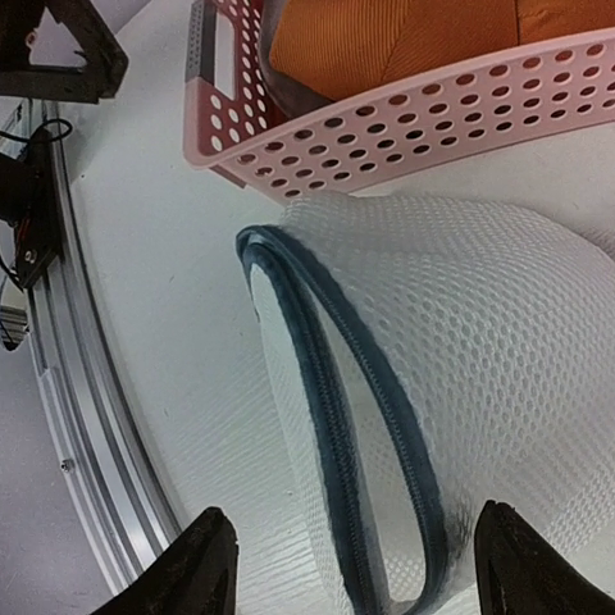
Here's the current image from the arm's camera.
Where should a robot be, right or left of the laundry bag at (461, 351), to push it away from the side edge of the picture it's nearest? right
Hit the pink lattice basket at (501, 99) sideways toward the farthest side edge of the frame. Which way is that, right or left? left
